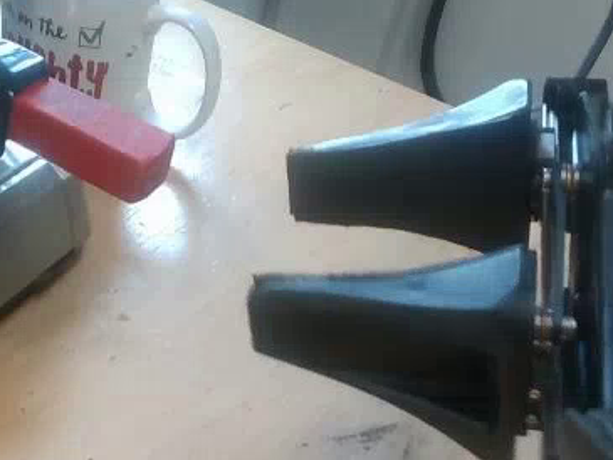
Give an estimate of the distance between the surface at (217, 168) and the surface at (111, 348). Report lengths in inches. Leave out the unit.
6.3

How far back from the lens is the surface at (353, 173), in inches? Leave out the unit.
12.1

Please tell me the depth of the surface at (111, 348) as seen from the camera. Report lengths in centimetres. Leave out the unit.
43.8

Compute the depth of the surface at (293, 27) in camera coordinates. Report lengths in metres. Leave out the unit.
1.499

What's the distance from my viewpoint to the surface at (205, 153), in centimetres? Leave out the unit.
57.9

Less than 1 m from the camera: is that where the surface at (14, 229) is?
yes

